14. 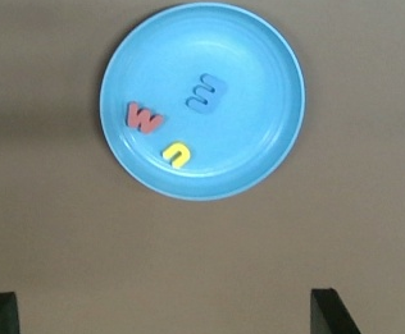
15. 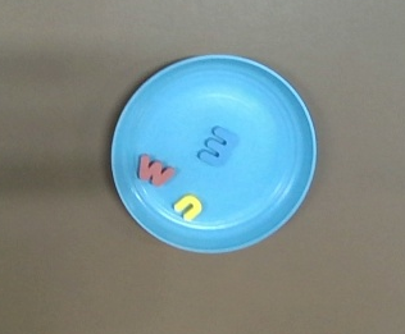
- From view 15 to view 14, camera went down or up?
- down
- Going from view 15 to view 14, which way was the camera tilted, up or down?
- down
